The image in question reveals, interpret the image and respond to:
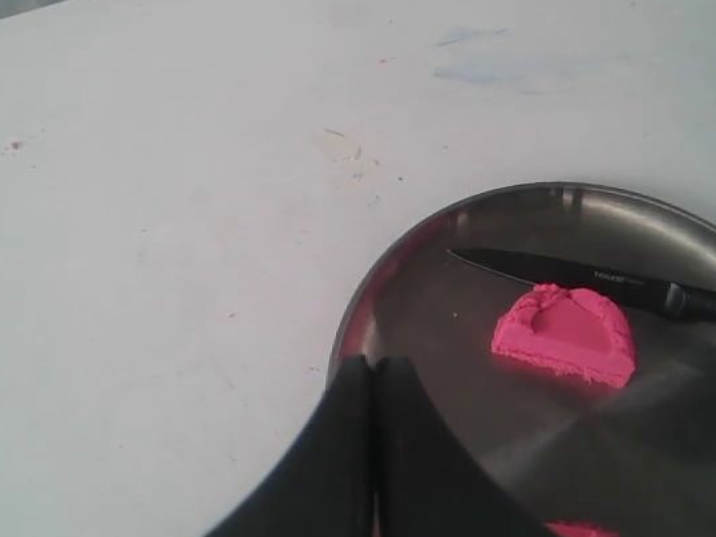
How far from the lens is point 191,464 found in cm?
33.0

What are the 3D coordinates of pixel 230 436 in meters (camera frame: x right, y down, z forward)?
(-0.064, 0.084, 0.335)

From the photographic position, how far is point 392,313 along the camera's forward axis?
0.360 metres

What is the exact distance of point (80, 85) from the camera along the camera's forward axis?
474 millimetres

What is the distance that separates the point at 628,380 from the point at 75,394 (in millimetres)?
286

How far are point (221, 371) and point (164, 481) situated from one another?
0.059 m

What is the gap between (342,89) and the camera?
0.463m

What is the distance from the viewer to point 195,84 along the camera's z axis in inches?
18.54

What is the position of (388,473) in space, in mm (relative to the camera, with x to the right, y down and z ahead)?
(4, 26, 84)

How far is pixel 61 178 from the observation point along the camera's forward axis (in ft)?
1.403

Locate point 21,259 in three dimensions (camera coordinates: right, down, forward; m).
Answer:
(-0.200, -0.006, 0.395)

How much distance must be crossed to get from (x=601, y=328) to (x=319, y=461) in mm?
287

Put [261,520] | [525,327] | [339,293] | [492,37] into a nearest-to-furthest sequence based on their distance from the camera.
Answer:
1. [261,520]
2. [525,327]
3. [339,293]
4. [492,37]

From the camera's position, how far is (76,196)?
1.374 feet

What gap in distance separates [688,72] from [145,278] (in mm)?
396

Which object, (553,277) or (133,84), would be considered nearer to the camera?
(553,277)

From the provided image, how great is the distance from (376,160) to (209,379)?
175mm

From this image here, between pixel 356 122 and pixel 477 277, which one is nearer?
pixel 477 277

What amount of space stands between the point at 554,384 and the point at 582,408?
0.67 inches

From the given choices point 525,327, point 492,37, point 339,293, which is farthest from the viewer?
point 492,37

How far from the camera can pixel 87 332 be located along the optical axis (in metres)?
0.369

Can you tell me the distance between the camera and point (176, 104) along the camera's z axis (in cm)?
46.1

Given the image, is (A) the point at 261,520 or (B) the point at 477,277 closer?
(A) the point at 261,520
